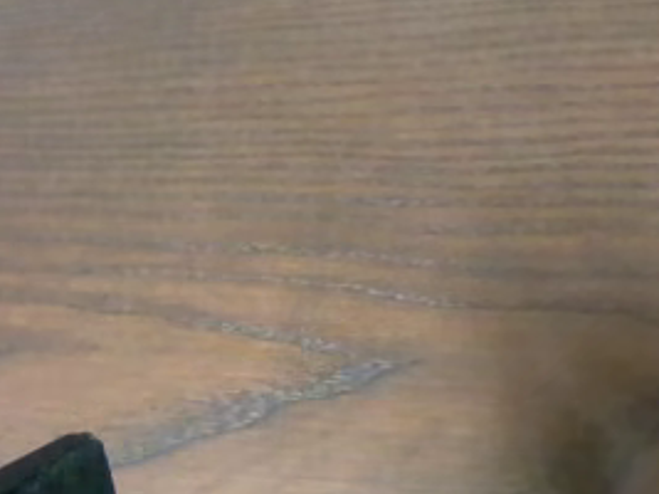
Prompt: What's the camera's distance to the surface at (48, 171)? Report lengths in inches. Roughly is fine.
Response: 10 in

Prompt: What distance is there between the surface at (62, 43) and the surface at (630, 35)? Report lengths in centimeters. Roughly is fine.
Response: 19 cm

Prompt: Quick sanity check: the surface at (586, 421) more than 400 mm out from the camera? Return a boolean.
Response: False

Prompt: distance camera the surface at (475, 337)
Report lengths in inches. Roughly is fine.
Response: 8 in

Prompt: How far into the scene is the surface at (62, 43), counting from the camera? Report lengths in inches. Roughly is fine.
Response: 11 in

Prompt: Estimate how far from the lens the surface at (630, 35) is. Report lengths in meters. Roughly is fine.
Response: 0.21 m

